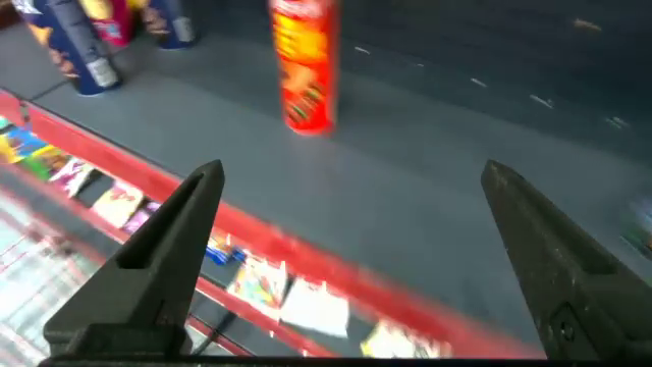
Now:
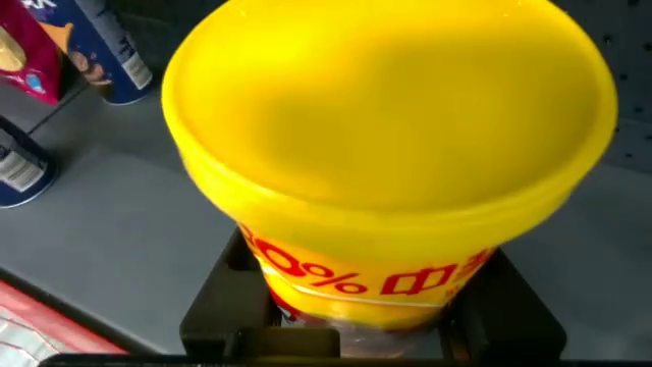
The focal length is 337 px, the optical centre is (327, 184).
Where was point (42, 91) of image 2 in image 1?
[117, 35]
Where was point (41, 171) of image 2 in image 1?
[115, 77]
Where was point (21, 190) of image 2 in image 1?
[101, 84]
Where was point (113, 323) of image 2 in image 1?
[155, 156]
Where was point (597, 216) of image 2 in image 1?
[469, 136]
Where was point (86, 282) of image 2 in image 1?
[139, 137]
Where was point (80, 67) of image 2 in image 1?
[150, 18]
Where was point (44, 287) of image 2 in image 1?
[113, 137]
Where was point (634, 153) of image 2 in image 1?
[498, 102]
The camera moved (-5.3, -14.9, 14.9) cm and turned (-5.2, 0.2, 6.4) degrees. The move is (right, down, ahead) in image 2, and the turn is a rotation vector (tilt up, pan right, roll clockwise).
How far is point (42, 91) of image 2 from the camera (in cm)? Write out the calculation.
Same point in image 1: (117, 35)
Lens distortion: small
Corrected for the turn = (117, 35) rotated by (5.2, -0.2, -6.4) degrees = (89, 23)
Shift in y = 23 − 91 = -68 px
Pixels from centre = 23 − 184 = -161 px
Depth = (focal length × move down − pixels from centre × move ahead) / shift = (337 × (-14.9) − (-161) × 14.9) / (-68) = (-5021.3 − (-2398.9)) / (-68) = -2622.4 / (-68) = 38.6 cm
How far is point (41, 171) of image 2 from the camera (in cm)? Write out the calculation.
Same point in image 1: (115, 77)
Lens distortion: small
Corrected for the turn = (115, 77) rotated by (5.2, -0.2, -6.4) degrees = (94, 68)
Shift in y = 68 − 171 = -103 px
Pixels from centre = 68 − 184 = -116 px
Depth = (focal length × move down − pixels from centre × move ahead) / shift = (337 × (-14.9) − (-116) × 14.9) / (-103) = (-5021.3 − (-1728.4)) / (-103) = -3292.9 / (-103) = 32.0 cm
